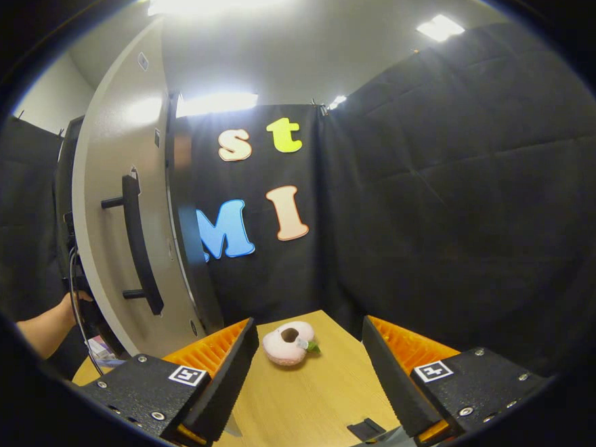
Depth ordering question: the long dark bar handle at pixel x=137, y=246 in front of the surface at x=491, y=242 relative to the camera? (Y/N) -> Y.
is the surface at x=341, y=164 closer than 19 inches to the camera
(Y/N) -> N.
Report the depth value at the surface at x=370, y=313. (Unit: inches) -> Looks like 34.9 inches.
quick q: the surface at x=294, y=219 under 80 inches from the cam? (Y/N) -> Y.
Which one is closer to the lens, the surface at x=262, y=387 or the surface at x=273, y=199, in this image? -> That's the surface at x=262, y=387.
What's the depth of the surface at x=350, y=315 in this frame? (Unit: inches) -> It's 40.0 inches away.
